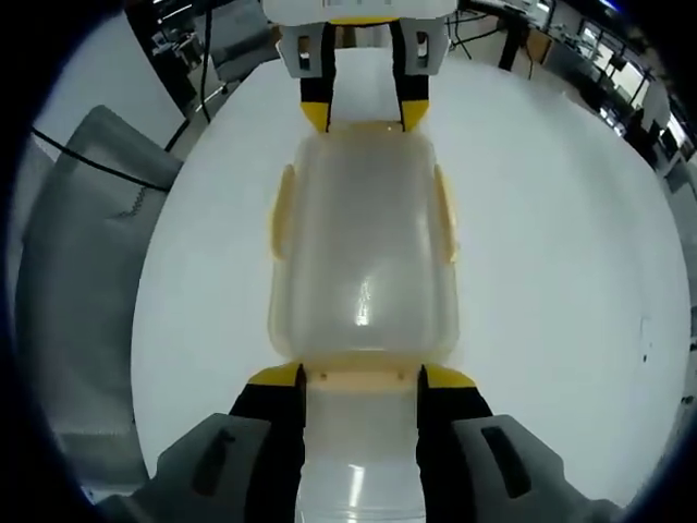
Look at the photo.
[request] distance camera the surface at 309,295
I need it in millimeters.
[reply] 130 mm
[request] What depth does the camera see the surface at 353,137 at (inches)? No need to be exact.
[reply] 6 in
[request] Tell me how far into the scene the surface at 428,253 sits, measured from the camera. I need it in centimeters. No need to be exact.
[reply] 13 cm
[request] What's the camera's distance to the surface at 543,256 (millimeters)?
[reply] 139 mm
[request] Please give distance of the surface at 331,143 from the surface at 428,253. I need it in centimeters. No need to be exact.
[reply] 11 cm
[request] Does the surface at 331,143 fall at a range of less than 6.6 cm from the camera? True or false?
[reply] False
